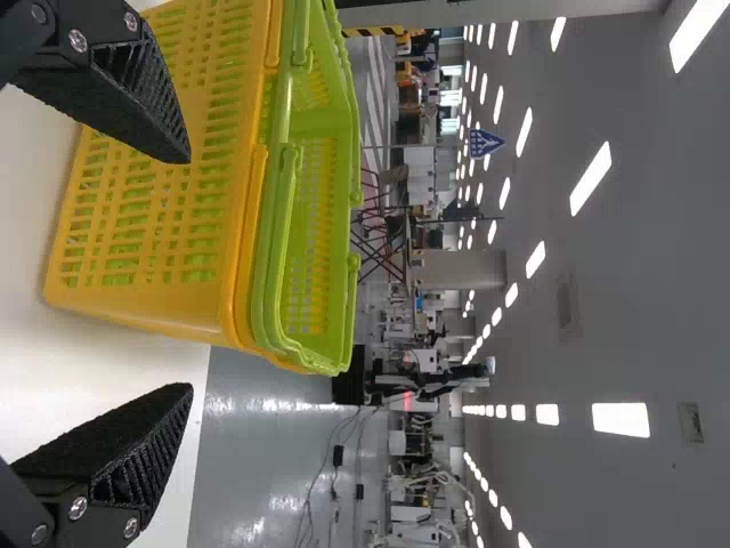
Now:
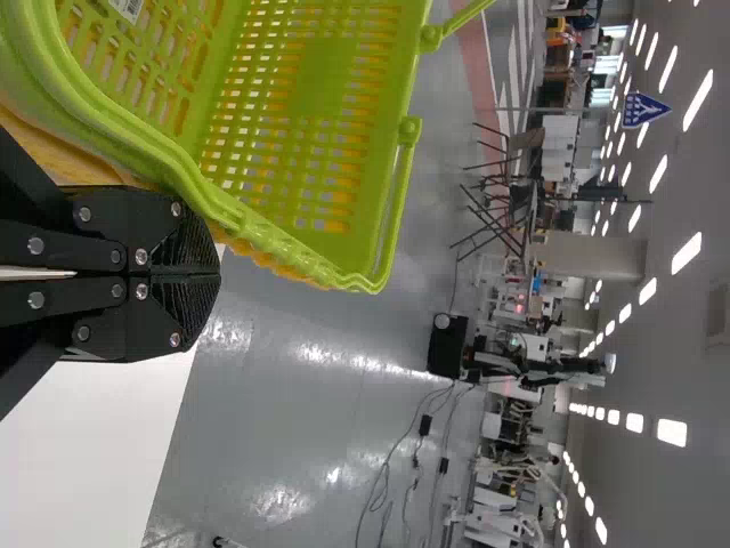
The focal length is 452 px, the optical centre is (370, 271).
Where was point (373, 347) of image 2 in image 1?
[282, 389]
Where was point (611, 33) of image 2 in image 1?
[450, 72]
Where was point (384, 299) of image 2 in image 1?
hidden
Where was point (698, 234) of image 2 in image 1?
[542, 242]
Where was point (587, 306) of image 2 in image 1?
[465, 314]
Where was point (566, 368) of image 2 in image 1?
[456, 375]
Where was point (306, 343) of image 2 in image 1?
[220, 398]
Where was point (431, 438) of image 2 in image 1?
[345, 468]
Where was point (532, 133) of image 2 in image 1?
[397, 169]
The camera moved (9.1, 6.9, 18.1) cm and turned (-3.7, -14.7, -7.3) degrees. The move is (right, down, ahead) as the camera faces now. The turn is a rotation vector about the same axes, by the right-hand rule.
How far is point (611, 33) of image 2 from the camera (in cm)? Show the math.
In image 1: (450, 72)
Lens distortion: small
Without the rotation = (450, 72) rotated by (3.7, 14.7, 7.3) degrees = (614, 37)
Parallax in y = 37 - 33 = 4 px, too small to triangulate
Depth ~ 823.9 cm
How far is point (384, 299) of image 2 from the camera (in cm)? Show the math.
In image 1: hidden, so can't triangulate
Depth ~ 304.8 cm
